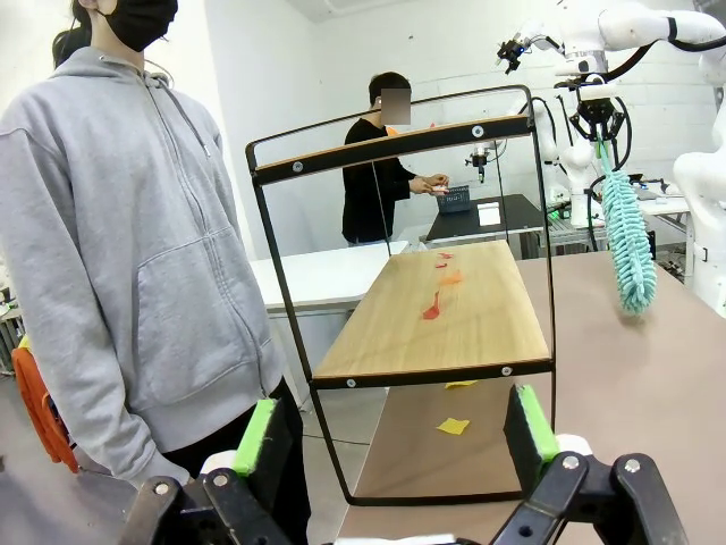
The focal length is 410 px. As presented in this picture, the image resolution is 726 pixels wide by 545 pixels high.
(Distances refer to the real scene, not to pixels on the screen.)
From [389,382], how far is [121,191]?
1.203 feet

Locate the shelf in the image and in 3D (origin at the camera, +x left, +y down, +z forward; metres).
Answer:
[489, 330], at (-0.114, 0.047, 0.359)

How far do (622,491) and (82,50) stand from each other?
654 mm

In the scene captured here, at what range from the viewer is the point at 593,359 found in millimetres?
533

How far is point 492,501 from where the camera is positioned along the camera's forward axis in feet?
1.136

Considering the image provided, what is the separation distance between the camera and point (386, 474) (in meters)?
0.420

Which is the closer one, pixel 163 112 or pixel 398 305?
pixel 398 305

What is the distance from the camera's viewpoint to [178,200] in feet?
1.647

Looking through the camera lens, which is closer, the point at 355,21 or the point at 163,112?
the point at 163,112

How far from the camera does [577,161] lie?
1.795 m

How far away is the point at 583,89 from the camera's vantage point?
64.5 centimetres

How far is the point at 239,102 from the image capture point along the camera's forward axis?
1.981 metres

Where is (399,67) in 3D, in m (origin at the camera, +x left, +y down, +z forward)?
(-0.311, -1.785, 3.168)

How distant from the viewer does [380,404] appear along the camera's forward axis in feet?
6.827

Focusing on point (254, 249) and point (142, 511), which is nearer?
point (142, 511)

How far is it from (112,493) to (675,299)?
2.026m

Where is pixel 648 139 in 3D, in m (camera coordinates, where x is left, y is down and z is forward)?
(-2.530, -1.239, 2.890)

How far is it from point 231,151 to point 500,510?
195.3 centimetres
